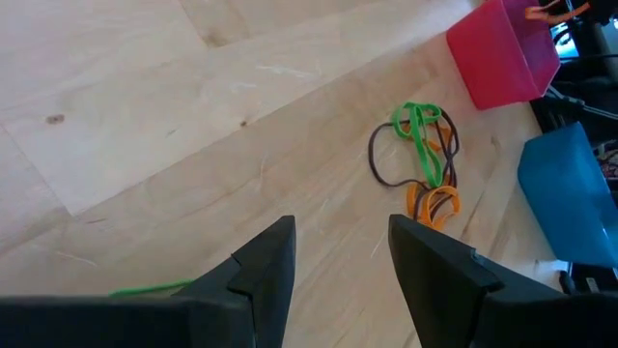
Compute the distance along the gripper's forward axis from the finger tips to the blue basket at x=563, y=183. Something like 0.275 metres.
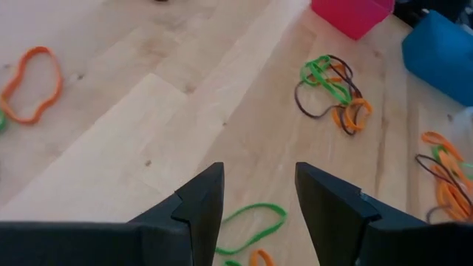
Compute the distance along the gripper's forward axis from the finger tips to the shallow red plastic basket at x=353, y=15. Something like 0.351 metres.
